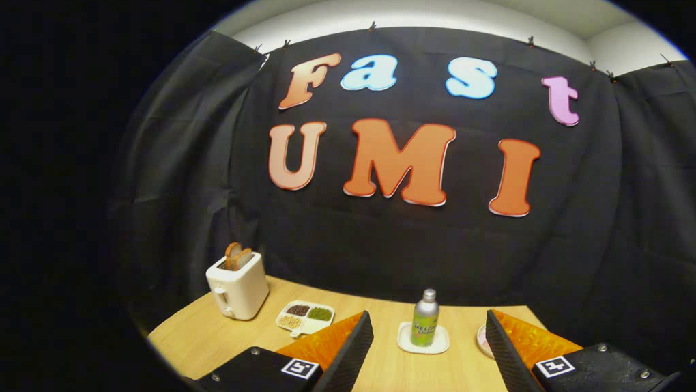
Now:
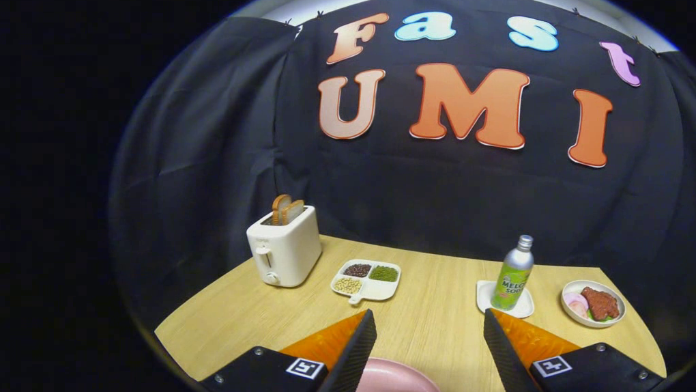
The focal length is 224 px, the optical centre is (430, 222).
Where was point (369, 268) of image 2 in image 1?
[308, 309]
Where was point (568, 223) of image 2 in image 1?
[491, 268]
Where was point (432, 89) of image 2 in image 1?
[364, 146]
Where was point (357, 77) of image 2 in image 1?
[302, 128]
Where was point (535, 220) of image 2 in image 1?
[459, 268]
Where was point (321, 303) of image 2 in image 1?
[268, 334]
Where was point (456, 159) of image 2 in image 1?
[384, 214]
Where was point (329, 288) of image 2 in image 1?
[275, 323]
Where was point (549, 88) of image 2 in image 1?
[475, 140]
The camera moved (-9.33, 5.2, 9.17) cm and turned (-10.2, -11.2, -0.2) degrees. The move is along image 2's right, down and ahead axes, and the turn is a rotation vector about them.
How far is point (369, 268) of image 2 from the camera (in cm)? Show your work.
Same point in image 1: (308, 309)
Lens distortion: too large to triangulate
Depth by eye ≈ 58.0 cm
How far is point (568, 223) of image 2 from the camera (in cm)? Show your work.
Same point in image 1: (491, 268)
Lens distortion: too large to triangulate
Depth by eye ≈ 66.6 cm
